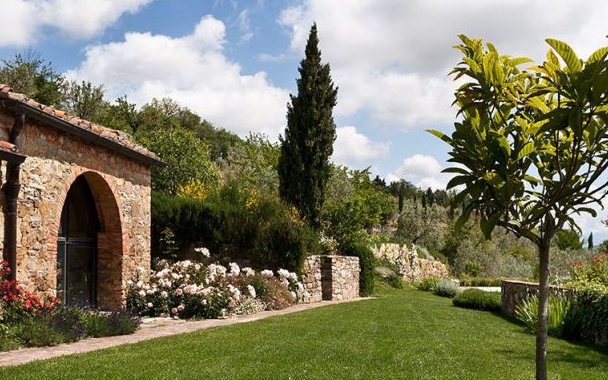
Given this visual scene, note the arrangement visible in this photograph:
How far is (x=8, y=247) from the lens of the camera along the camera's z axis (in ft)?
30.5

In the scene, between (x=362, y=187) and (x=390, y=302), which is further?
(x=362, y=187)

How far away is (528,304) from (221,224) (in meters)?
8.55

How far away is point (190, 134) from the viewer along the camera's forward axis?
105ft

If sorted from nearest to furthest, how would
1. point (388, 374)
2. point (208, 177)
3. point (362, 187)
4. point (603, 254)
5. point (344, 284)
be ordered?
point (388, 374) < point (603, 254) < point (344, 284) < point (208, 177) < point (362, 187)

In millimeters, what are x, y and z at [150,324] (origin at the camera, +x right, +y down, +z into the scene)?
(-3178, 2787, 11706)

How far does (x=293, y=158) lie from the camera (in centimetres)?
2488

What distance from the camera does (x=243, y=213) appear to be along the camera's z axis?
57.8 feet

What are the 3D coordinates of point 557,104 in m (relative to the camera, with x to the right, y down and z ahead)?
(2.06, -0.68, 4.85)

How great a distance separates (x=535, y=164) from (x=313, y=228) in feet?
64.5

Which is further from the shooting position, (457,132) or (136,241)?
(136,241)

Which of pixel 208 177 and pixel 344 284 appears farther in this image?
pixel 208 177

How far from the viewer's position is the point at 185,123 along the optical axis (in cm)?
5424

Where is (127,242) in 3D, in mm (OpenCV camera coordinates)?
(-4056, 1216, 13133)

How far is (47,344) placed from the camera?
8.45 meters

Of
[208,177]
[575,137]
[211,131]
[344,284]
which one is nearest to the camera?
[575,137]

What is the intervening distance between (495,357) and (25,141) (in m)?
8.25

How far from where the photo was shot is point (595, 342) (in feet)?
33.8

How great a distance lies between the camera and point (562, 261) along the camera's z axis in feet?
90.1

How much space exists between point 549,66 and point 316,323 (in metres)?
7.86

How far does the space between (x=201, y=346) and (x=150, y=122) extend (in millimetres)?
30227

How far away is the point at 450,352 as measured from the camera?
805 cm

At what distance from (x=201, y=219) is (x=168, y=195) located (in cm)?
115
